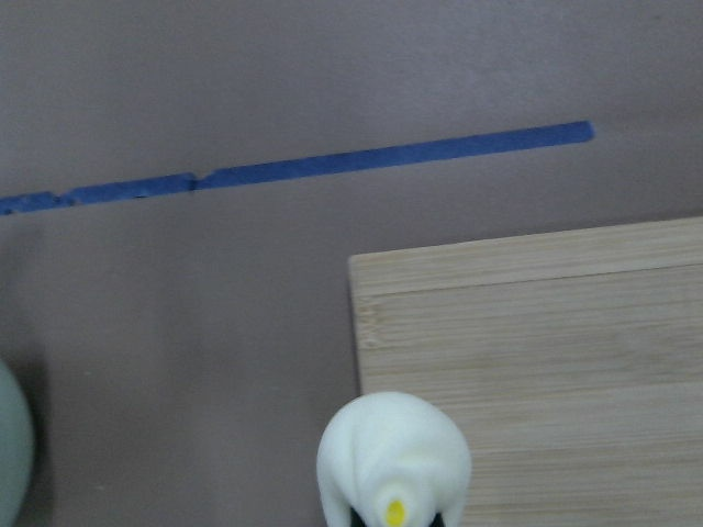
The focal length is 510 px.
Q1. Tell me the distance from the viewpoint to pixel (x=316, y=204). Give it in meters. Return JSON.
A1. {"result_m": 0.249}

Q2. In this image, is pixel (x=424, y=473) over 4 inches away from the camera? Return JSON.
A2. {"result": true}

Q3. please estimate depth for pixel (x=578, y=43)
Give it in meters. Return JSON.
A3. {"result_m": 0.243}

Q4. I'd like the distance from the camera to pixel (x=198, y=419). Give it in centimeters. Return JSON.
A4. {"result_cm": 24.2}

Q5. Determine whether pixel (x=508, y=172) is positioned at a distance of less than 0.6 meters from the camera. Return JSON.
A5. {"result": true}

